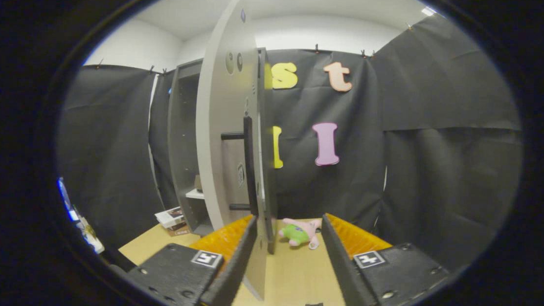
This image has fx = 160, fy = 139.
Operator: please estimate depth for the shoe cabinet at pixel column 185, row 143
Measure in cm. Number only.
Robot: 63.2
Operator: Which one is less deep in the scene, the spot at column 194, row 203 or the spot at column 278, row 184?
Robot: spot at column 194, row 203
Operator: Can you measure the shoe cabinet at pixel column 185, row 143 to the spot at column 366, row 144, in cm? Number only.
Robot: 103.8
Operator: how far is the spot at column 374, row 216 from the spot at column 279, row 172 in real life
Measure in cm. Number only.
Robot: 81.4
